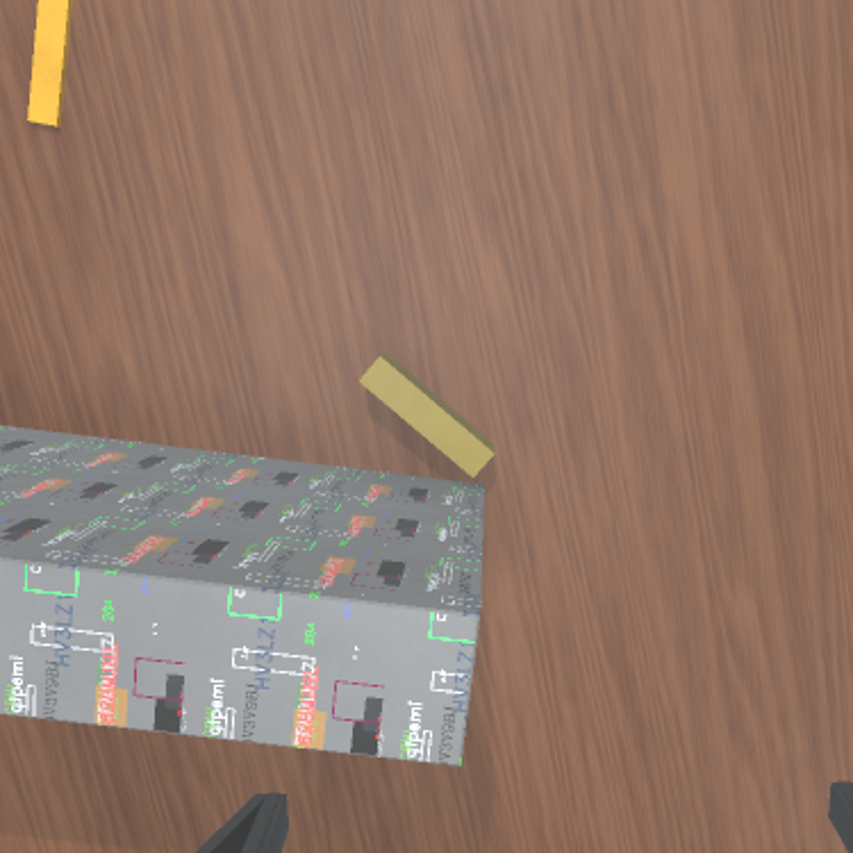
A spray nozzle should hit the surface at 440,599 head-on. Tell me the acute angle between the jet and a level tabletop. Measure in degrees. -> 1
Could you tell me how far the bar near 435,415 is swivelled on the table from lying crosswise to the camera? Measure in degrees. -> 40
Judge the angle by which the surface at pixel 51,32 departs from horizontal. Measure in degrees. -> 0
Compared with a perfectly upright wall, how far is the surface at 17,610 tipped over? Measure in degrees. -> 90
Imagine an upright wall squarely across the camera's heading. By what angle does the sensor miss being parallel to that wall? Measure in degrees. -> 81
